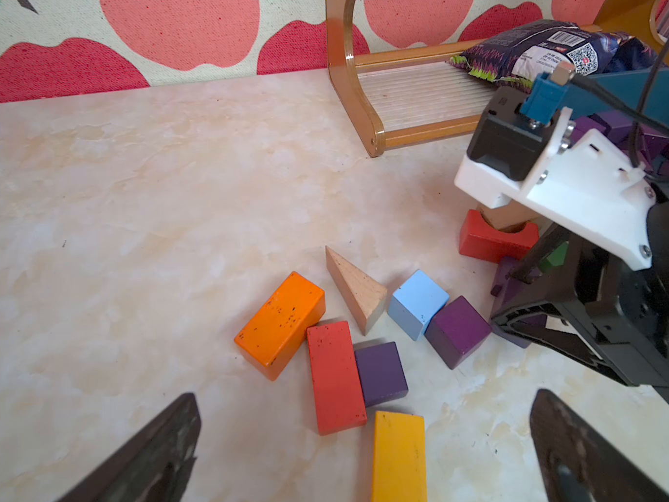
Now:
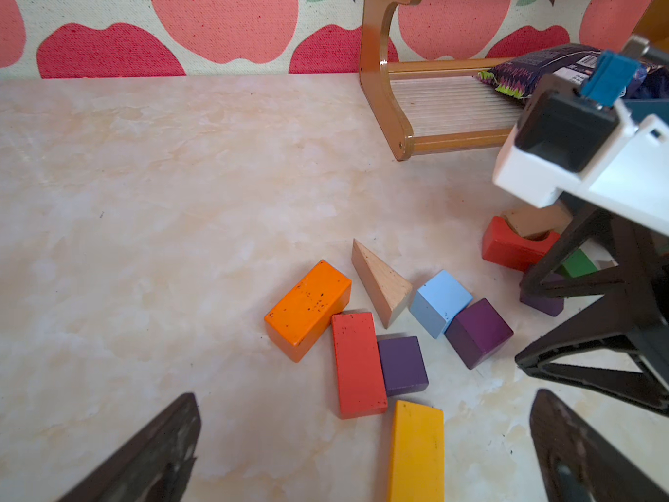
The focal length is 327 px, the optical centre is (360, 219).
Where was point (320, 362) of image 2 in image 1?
[297, 378]
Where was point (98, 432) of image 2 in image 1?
[68, 476]
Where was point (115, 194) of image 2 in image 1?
[78, 220]
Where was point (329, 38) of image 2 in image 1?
[295, 34]
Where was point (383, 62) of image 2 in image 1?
[349, 57]
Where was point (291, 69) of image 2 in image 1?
[259, 70]
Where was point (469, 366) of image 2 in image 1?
[451, 366]
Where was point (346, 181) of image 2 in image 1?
[319, 184]
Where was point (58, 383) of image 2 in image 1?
[23, 428]
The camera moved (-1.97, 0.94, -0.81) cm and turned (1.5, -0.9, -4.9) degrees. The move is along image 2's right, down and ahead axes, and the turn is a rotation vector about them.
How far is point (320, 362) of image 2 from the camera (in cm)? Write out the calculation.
Match in image 1: (297, 378)
Lens distortion: small, but non-square pixels can throw off triangulation
Depth: about 22.8 cm
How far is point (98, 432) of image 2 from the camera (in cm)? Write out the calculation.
Match in image 1: (68, 476)
Lens distortion: small, but non-square pixels can throw off triangulation
Depth: about 19.2 cm
